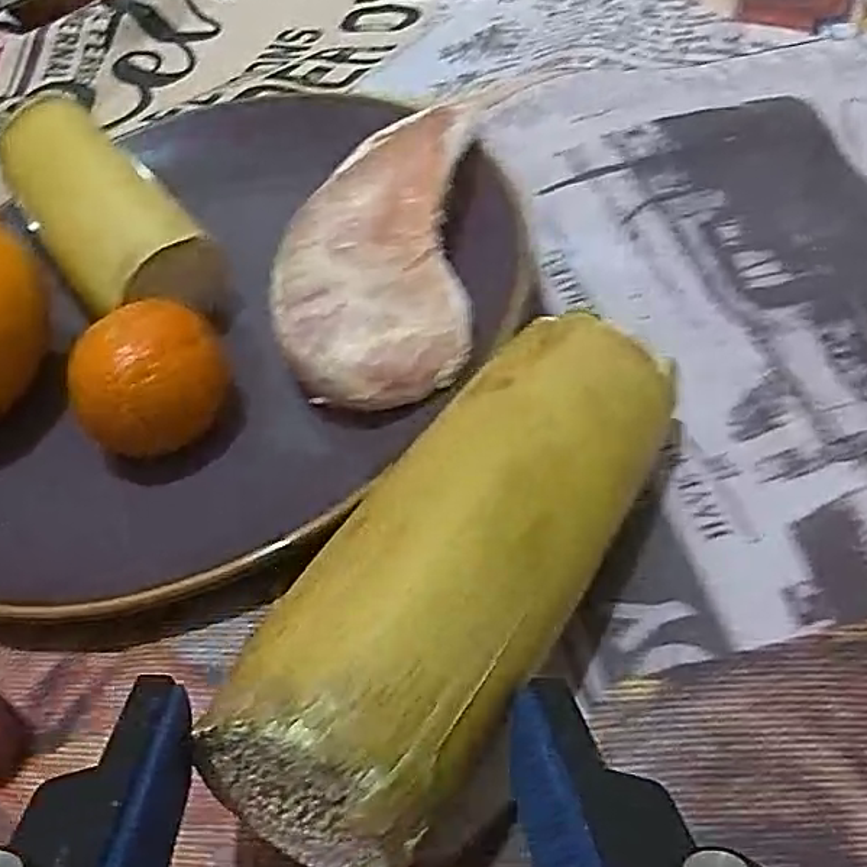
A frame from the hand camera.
If you're looking at the peeled pomelo segment in the image and want to look at the small mandarin at (x=146, y=375) next, which way do you shift your gaze, left or right? left
Is it untrue that the small mandarin at (x=146, y=375) is not right of the peeled pomelo segment? no
Of the two sideways gaps around the dark plate at (x=81, y=524), is the gap to the left border the smaller one? yes
